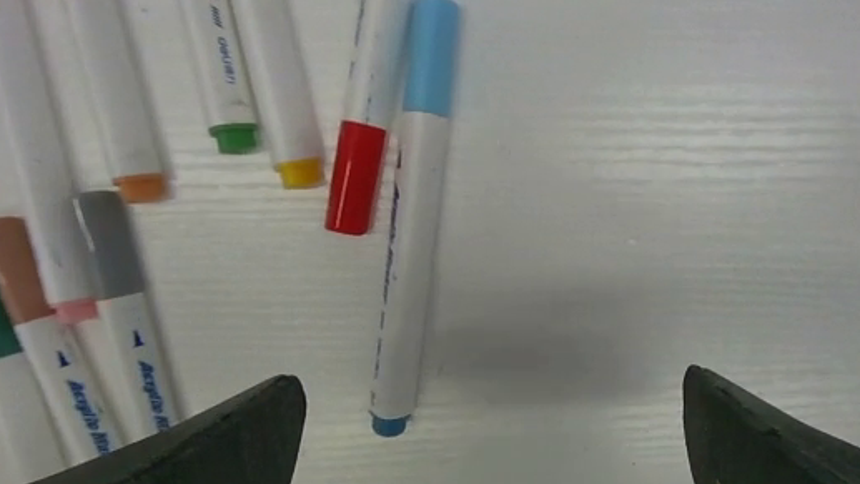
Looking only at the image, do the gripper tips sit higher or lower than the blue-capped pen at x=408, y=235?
Lower.
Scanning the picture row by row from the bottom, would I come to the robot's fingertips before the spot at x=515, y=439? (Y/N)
N.
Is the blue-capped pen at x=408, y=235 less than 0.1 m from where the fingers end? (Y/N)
Y.
